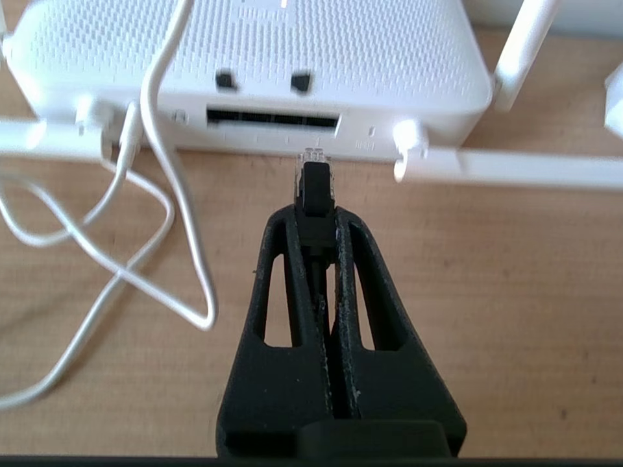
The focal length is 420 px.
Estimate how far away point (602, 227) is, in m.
0.192
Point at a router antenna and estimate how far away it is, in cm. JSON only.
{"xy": [524, 37], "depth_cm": 18.8}
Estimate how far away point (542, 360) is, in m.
0.159
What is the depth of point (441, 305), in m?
0.166
